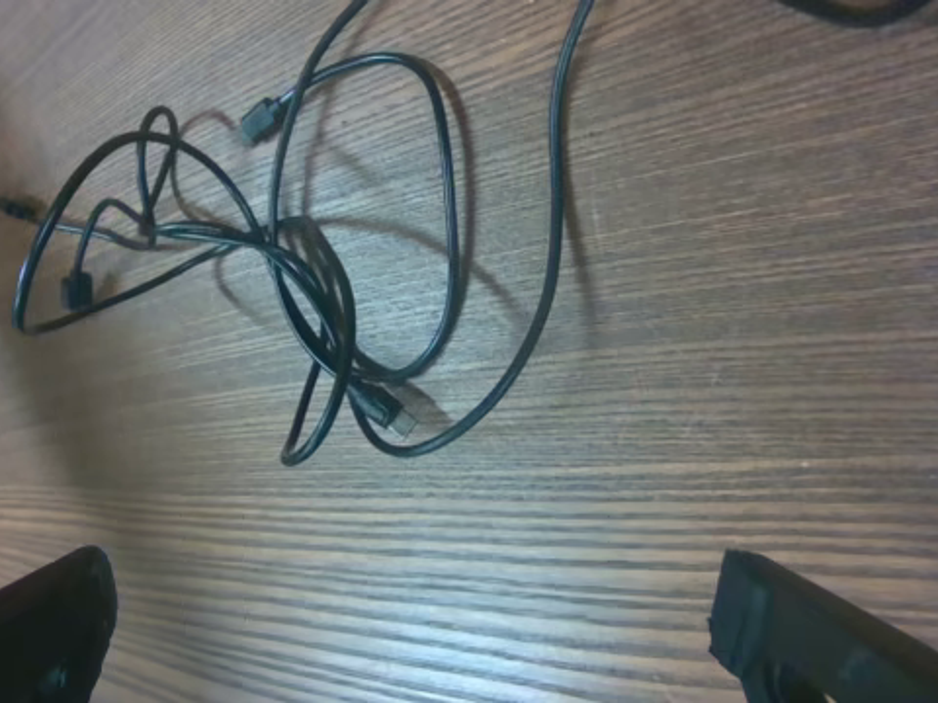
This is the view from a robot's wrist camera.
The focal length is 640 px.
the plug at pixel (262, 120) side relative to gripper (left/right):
left
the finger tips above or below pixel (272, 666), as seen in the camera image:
above
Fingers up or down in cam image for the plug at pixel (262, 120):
up
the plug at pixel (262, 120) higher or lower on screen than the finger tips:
higher
